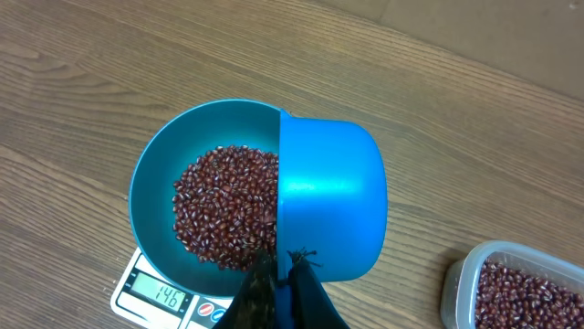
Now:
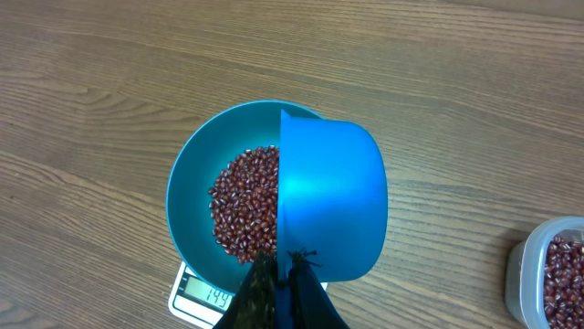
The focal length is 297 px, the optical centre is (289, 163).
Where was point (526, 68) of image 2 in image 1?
[475, 108]
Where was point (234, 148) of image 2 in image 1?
[206, 143]
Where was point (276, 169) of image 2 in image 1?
[247, 169]
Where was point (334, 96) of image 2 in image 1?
[308, 106]
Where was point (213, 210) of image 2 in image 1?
[176, 204]
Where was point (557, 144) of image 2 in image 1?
[492, 178]
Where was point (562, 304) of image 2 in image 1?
[485, 317]
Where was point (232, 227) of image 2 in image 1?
[195, 223]
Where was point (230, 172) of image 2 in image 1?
[198, 167]
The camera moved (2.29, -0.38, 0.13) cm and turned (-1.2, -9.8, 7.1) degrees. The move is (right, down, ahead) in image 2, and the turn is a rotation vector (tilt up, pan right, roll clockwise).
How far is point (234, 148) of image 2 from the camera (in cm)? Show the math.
Same point in image 1: (206, 143)
Lens distortion: small
Without the rotation = (206, 143) rotated by (1.2, 9.8, -7.1) degrees = (256, 145)
Parallax in x = 256 - 234 = 22 px
Pixels from centre = 256 - 289 = -33 px
Depth = (focal length * move right - pixels from centre * move ahead) / parallax = (297 * 2.29 - (-33) * 0.13) / 22 = (680.13 - (-4.29)) / 22 = 684.42 / 22 = 31.1 cm
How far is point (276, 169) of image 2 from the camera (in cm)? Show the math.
Same point in image 1: (247, 169)
Lens distortion: small
Without the rotation = (247, 169) rotated by (1.2, 9.8, -7.1) degrees = (299, 165)
Parallax in x = 299 - 276 = 23 px
Pixels from centre = 299 - 289 = 10 px
Depth = (focal length * move right - pixels from centre * move ahead) / parallax = (297 * 2.29 - 10 * 0.13) / 23 = (680.13 - 1.3) / 23 = 678.83 / 23 = 29.5 cm
